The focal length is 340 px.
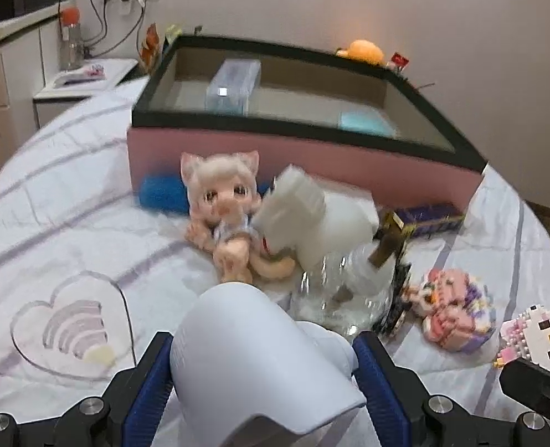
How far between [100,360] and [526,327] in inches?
7.82

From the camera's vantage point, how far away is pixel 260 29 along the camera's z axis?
1.204m

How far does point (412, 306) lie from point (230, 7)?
1323 millimetres

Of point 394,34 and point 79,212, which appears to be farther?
point 394,34

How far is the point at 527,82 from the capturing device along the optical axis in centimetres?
134.0

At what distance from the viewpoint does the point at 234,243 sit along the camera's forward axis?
0.534 feet

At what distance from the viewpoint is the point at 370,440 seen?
12.6 centimetres

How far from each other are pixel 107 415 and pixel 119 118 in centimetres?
28.5

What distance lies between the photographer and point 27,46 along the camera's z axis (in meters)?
0.787

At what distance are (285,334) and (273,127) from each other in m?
0.159

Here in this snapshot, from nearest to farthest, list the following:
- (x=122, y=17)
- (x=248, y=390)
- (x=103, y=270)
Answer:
(x=248, y=390)
(x=103, y=270)
(x=122, y=17)

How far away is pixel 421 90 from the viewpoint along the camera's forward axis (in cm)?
141.3

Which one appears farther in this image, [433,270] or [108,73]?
[108,73]

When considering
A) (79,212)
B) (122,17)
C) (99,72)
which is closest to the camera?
(79,212)

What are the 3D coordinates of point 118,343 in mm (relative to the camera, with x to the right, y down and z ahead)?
(-71, 54, 137)

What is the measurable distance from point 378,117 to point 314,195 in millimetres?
278

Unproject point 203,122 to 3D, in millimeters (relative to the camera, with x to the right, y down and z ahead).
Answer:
(-44, -64, 204)

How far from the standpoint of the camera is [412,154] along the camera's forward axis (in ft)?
0.773

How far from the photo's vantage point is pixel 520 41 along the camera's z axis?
3.915 ft

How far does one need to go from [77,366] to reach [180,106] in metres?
0.261

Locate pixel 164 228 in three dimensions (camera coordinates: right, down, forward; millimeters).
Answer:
(-66, 2, 197)

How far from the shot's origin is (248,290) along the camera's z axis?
93 mm

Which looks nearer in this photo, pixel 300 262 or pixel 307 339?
pixel 307 339
